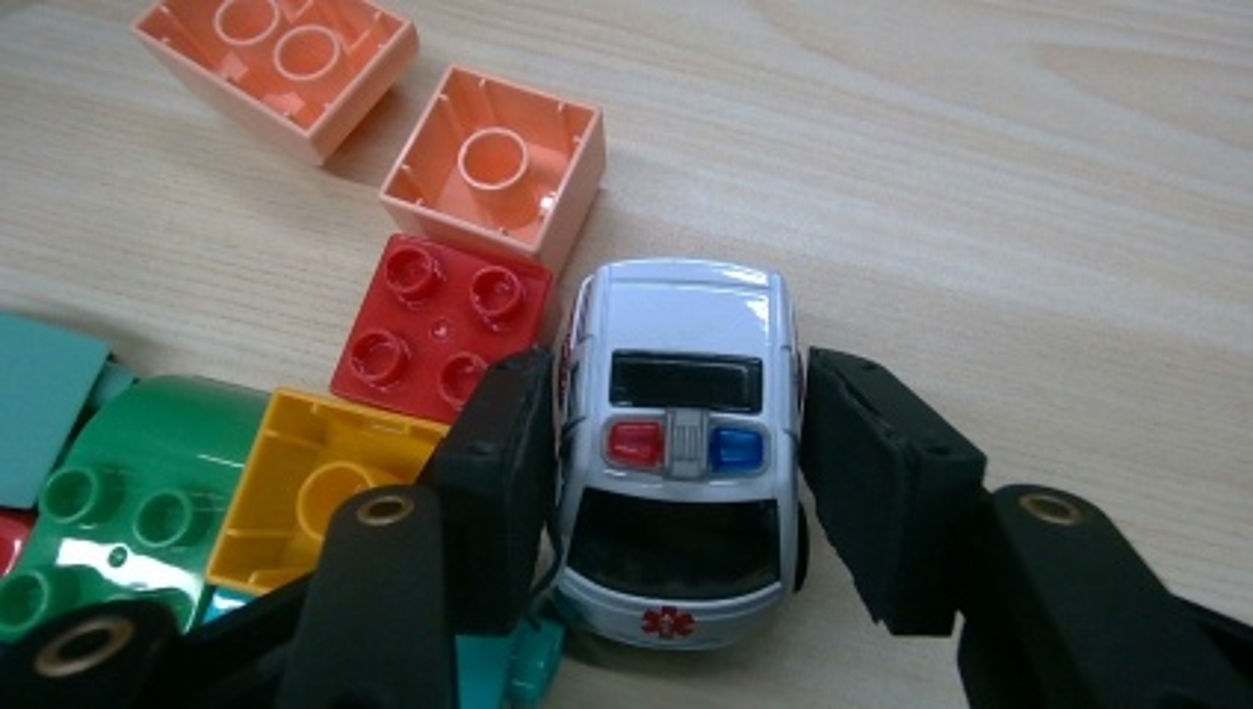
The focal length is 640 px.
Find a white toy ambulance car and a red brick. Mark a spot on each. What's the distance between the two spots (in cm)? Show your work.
White toy ambulance car: at (681, 444), depth ~ 7.0 cm
Red brick: at (441, 323), depth ~ 11.3 cm
Offset in the image plane ~ 4.1 cm
Depth offset = 11.3 - 7.0 = 4.3 cm
Straight-line distance = sqrt(offset in the image plane**2 + depth offset**2) = sqrt(4.1**2 + 4.3**2) = 5.9 cm
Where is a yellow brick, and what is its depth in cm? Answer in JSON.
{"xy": [317, 488], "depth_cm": 10.4}
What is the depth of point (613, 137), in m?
0.146
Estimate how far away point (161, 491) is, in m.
0.101
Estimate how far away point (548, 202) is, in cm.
12.5
